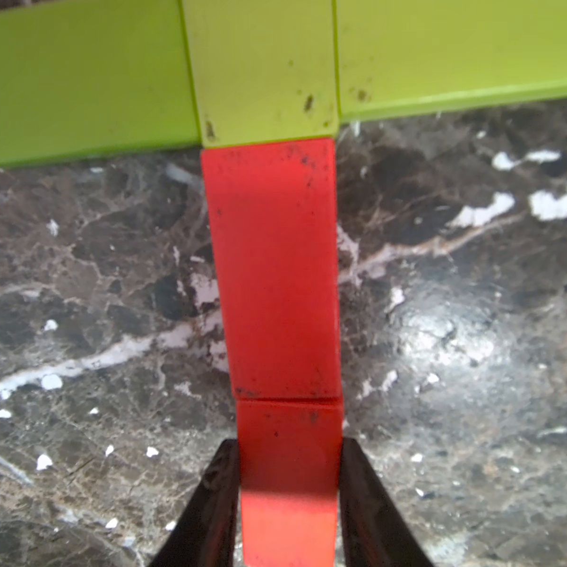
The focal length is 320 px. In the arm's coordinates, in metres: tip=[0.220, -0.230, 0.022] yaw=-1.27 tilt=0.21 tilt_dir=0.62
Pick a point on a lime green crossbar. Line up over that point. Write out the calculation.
Lime green crossbar: pixel (265, 70)
Where the gripper would land: (288, 454)
Error right in the image ≈ -0.003 m
Error up in the image ≈ 0.094 m
Image right, in the arm's axes = (cos(yaw), sin(yaw)) = (cos(-1.27), sin(-1.27)) = (0.296, -0.955)
Image up, in the arm's axes = (-sin(yaw), cos(yaw)) = (0.955, 0.296)
Move = error right * image right + error up * image up = -0.003 * (0.296, -0.955) + 0.094 * (0.955, 0.296) = (0.089, 0.031) m
Goal = tip + move = (0.220, -0.230) + (0.089, 0.031) = (0.309, -0.199) m
Length of the move = sqrt(0.089^2 + 0.031^2) = 0.094 m
Lined up before the move (within 0.02 m)? 0.094 >= 0.02, so no
